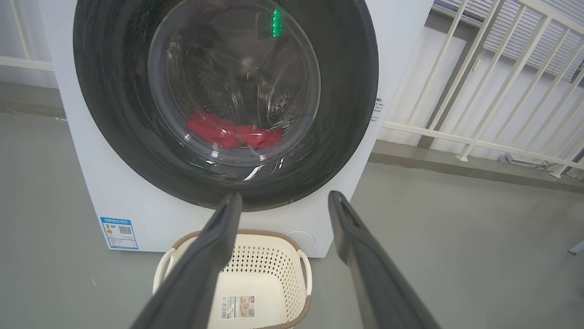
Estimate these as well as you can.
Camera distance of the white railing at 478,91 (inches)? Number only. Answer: 51.3
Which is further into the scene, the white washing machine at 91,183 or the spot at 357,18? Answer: white washing machine at 91,183
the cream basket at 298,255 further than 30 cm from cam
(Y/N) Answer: Y.
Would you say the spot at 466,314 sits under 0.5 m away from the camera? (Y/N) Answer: N.
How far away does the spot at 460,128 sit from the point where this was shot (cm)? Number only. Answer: 146.1
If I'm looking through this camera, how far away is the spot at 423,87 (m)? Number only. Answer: 1.388
